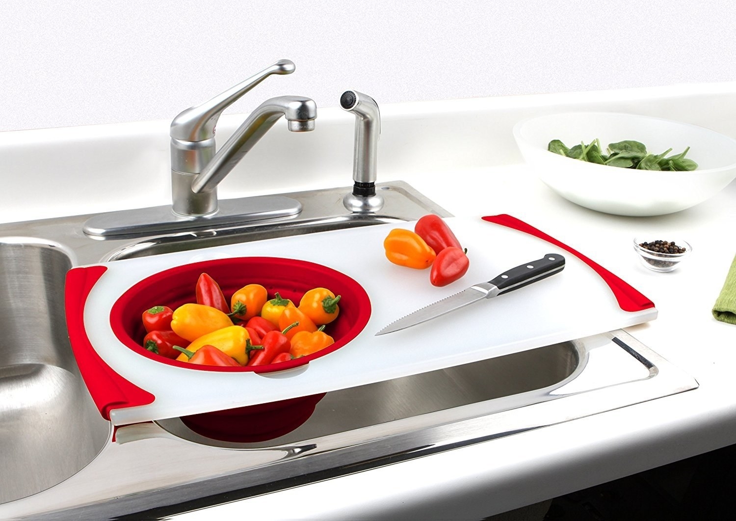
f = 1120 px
The sink sprayer seen at [363, 152] and the red handle grip on board seen at [86, 354]: which of them is farther from the lens?
the sink sprayer
Measure longest side of the faucet base plate seen at [187, 223]. No need to be exact.
about 26cm
Is the faucet base plate seen at [187, 223] nearer the camera than the kitchen knife seen at [483, 290], or is it the reverse?
the kitchen knife
Looking at this photo, what's the depth of the red pepper seen at [209, 357]? No need to be exact.
about 103cm
The red pepper seen at [209, 357] — how long is it? No need to be exact.
about 6cm
Please estimate the real-world length of the sink sprayer seen at [363, 152], taking its longest visible dimension. No need to be exact.
about 15cm
